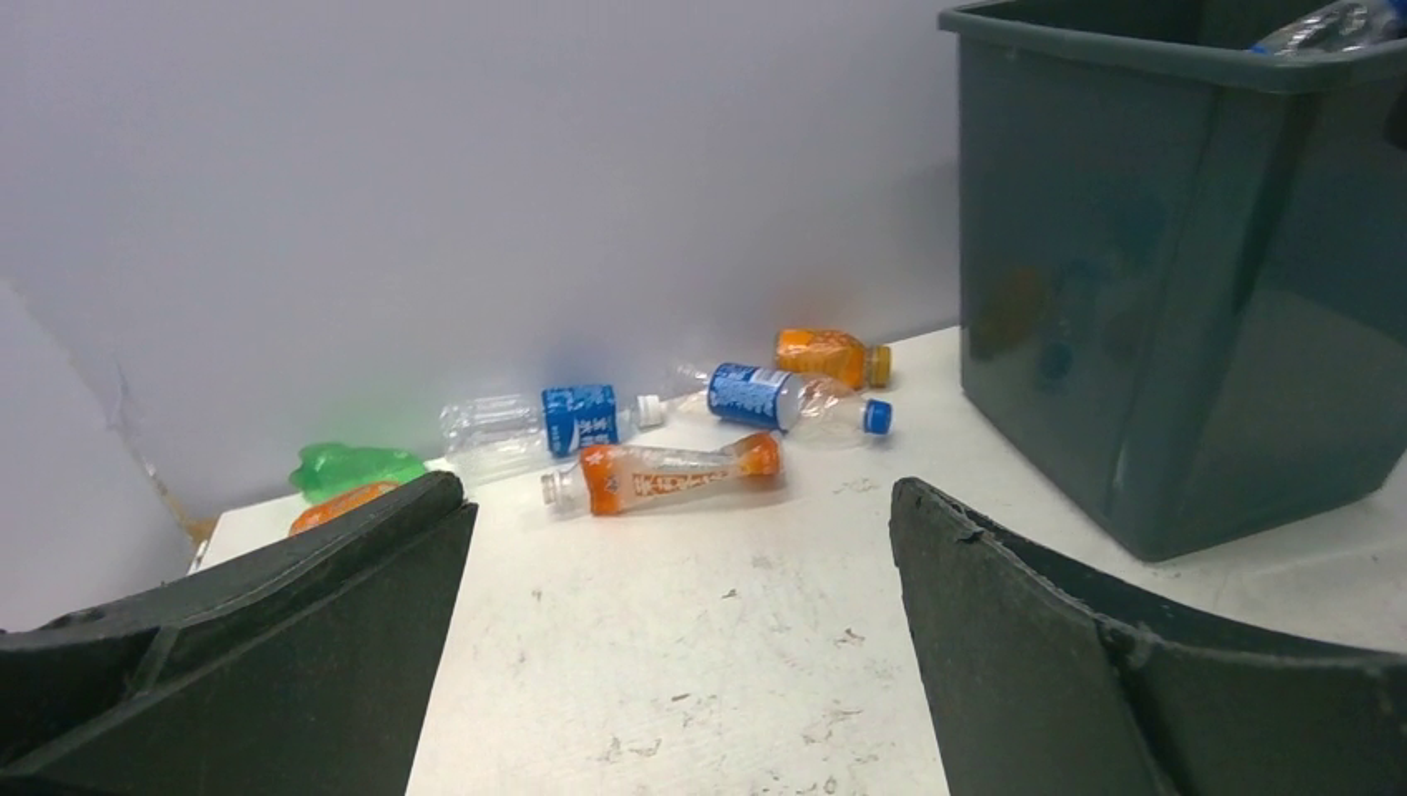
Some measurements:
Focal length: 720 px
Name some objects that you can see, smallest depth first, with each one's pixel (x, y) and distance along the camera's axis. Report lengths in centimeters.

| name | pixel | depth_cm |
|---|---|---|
| dark green plastic bin | [1183, 249] | 38.6 |
| orange plastic bottle | [608, 480] | 61.4 |
| green plastic bottle | [326, 471] | 65.8 |
| clear bottle blue label | [750, 395] | 68.1 |
| clear bottle blue label | [574, 418] | 68.7 |
| orange plastic bottle | [835, 354] | 71.2 |

